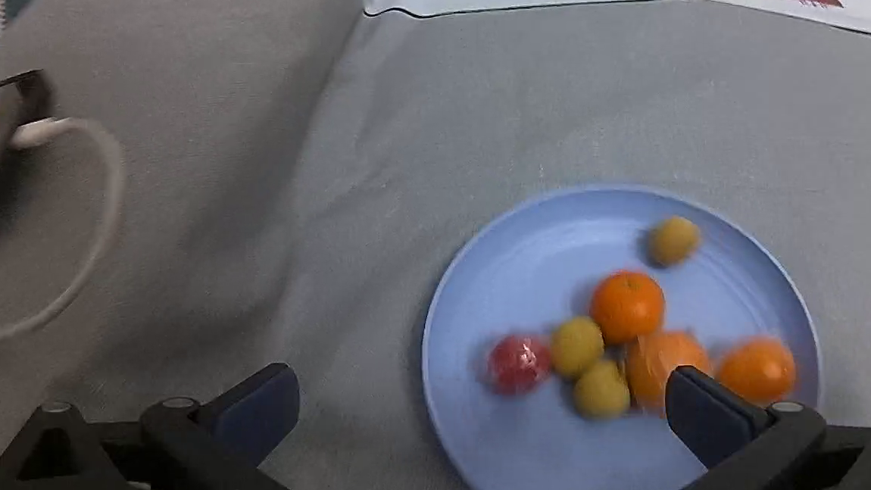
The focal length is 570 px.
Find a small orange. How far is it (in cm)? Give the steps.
Location: (625, 304)
Endpoints: (592, 318), (661, 291)
Apparent size = √((661 - 592)² + (318 - 291)²) = 74 px
True size ≈ 3.6 cm
Distance = focal length · true size / apparent size = 570 · 3.6 / 74 = 27.7 cm
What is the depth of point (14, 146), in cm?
14.5
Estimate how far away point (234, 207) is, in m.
0.235
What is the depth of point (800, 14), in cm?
46.9
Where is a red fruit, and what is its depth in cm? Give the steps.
Location: (521, 362)
Endpoints: (489, 368), (552, 359)
Apparent size = √((552 - 489)² + (368 - 359)²) = 64 px
True size ≈ 3.0 cm
Distance = focal length · true size / apparent size = 570 · 3.0 / 64 = 26.7 cm
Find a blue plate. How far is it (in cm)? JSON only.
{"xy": [541, 464], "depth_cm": 23.9}
